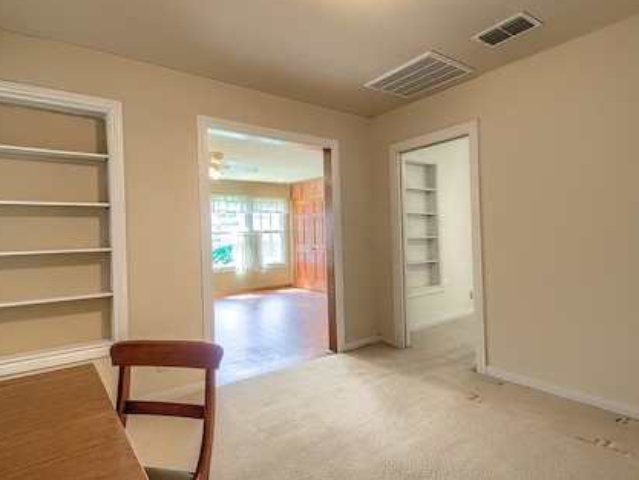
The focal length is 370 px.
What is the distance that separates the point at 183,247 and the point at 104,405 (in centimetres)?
178

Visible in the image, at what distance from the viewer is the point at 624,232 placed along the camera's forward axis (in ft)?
7.36

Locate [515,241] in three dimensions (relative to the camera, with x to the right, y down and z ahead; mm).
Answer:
(1546, 5, 2811)

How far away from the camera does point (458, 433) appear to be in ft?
7.20

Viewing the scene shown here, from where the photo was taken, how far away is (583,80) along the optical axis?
7.71 ft

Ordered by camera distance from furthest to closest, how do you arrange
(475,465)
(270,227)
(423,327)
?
(270,227) → (423,327) → (475,465)

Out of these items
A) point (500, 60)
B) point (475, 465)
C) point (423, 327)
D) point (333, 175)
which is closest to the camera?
point (475, 465)

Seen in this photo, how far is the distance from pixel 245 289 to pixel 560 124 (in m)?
6.93

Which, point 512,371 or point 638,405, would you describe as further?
point 512,371

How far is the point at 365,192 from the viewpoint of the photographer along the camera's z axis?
4017mm

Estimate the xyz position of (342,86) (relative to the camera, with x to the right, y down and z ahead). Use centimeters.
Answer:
(21, -136, 315)

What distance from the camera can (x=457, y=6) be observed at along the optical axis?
6.57 ft

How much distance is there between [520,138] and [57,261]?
3428 millimetres

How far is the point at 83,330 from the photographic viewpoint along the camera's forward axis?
8.62 ft

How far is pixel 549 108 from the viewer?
2.53m

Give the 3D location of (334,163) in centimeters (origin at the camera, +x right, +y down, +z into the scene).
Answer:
(17, -81, 376)

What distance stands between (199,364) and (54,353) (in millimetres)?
1712

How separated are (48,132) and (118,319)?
134cm

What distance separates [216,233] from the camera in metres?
7.98

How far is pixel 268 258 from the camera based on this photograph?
28.3 ft

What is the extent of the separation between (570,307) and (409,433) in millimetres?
1437

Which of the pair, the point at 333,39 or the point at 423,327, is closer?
the point at 333,39

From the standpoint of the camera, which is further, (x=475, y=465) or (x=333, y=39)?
(x=333, y=39)
